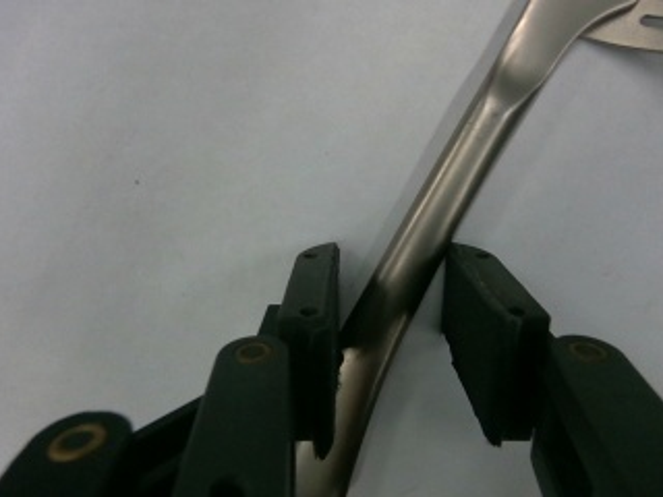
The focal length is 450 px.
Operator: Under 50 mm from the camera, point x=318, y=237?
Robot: No.
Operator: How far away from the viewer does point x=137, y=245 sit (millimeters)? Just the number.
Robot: 110
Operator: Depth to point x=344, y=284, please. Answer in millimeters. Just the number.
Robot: 109
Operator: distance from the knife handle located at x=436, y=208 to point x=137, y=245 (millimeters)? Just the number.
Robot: 72
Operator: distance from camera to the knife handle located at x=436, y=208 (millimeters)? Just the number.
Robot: 104
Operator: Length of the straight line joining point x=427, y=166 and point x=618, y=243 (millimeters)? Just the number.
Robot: 49
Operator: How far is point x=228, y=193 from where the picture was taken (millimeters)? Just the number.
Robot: 107
